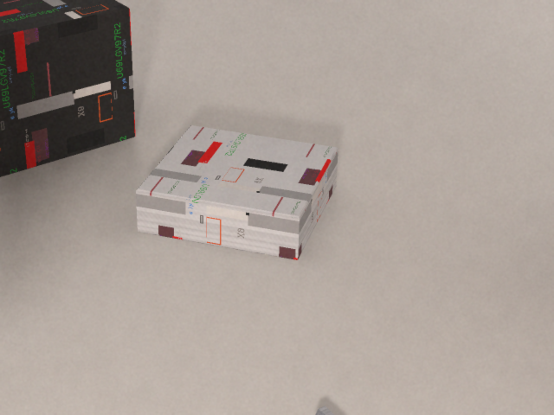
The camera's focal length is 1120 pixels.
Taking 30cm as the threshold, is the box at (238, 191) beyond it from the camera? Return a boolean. true
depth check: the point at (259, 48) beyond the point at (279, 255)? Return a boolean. true
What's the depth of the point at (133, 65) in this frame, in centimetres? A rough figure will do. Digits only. 74
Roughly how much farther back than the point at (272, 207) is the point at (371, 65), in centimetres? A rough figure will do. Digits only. 22
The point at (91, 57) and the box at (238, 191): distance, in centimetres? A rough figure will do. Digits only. 13
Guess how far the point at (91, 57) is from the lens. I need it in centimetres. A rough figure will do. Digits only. 61
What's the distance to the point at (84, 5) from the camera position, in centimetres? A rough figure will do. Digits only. 61
